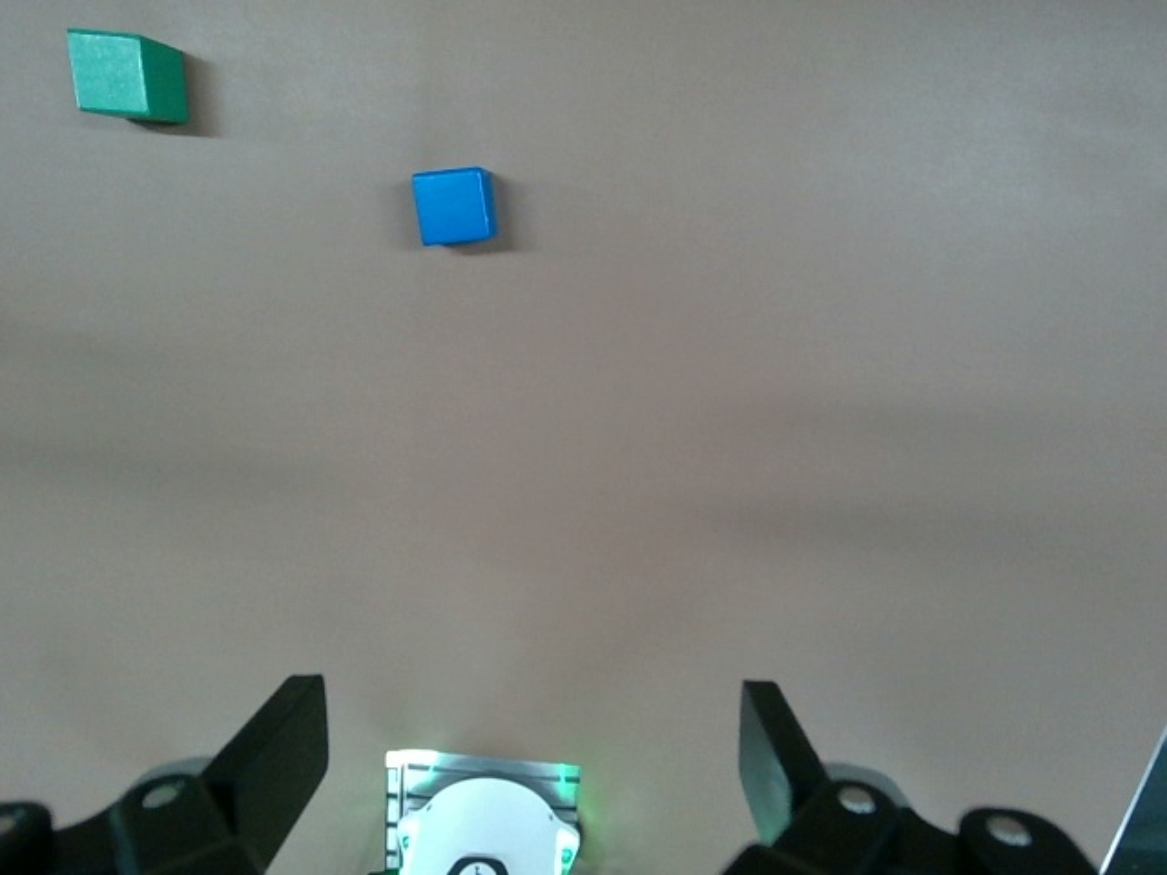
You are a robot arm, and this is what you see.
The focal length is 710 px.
For the blue cube seen at (456,199), is its width over 100 millimeters? -> no
In this picture, how far from the camera is the blue cube seen at (456,199)? -> 496 millimeters
